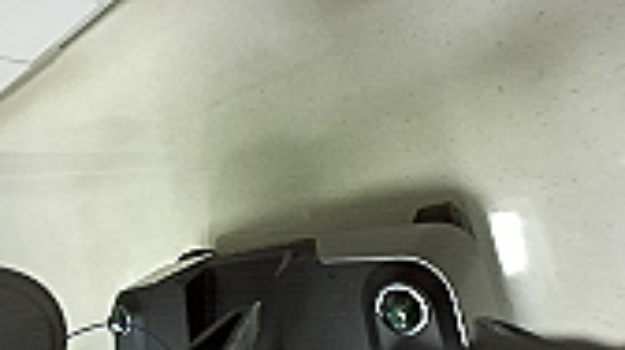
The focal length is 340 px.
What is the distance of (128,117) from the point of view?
105.8 cm

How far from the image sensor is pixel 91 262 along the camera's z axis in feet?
3.952

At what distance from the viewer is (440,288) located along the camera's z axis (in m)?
0.349

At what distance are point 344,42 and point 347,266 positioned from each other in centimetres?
48.7

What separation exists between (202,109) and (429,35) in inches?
23.04

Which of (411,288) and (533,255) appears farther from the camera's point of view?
(533,255)

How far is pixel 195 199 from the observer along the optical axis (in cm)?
92.5

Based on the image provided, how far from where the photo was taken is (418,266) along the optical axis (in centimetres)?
36.2

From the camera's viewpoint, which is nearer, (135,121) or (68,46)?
(135,121)

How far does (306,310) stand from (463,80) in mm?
471

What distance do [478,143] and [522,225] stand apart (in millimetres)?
154

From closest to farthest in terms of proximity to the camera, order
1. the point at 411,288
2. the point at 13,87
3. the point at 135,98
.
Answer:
the point at 411,288, the point at 135,98, the point at 13,87

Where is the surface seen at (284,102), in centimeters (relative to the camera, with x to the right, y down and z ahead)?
(-6.3, -16.7, 77.3)

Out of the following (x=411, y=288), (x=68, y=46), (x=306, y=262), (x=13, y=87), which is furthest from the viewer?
(x=13, y=87)

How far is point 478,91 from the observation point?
0.586 metres

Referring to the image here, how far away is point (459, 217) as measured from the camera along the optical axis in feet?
1.722

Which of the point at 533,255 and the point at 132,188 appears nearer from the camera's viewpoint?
the point at 533,255

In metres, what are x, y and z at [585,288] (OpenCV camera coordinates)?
(0.420, 0.175, 0.512)

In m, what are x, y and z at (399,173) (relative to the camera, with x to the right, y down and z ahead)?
(0.171, -0.003, 0.653)

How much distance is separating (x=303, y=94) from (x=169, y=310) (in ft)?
1.644

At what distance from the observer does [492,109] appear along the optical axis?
22.66 inches

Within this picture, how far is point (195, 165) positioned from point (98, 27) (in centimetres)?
64.0

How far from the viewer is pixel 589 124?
514mm
